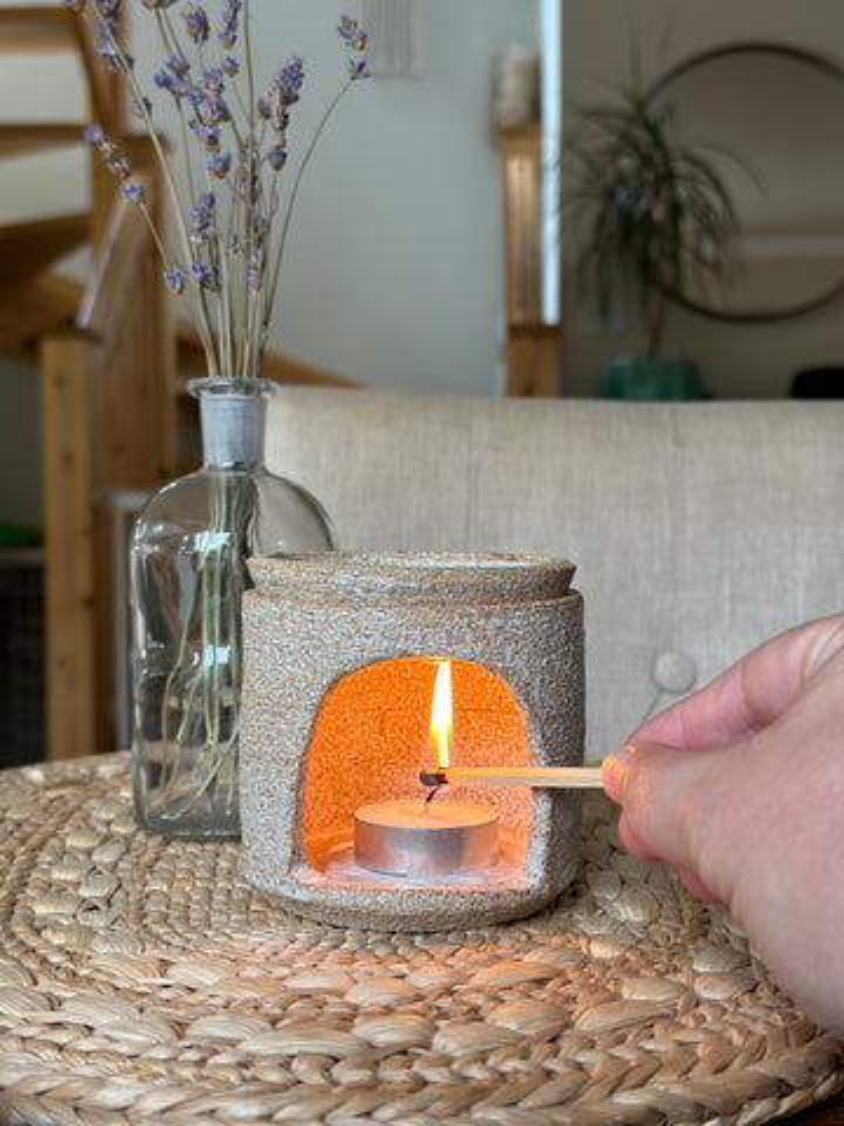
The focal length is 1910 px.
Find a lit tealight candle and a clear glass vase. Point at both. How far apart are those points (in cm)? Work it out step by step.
Lit tealight candle: pixel (430, 819), depth ≈ 50.6 cm
Clear glass vase: pixel (205, 613), depth ≈ 55.8 cm
Offset across the image ≈ 8.4 cm
Depth offset = 55.8 - 50.6 = 5.2 cm
Total distance = √(offset across the image² + depth offset²) = √(8.4² + 5.2²) = 9.9 cm
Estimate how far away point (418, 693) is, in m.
0.543
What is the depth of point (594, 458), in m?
0.724
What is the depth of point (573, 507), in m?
0.723
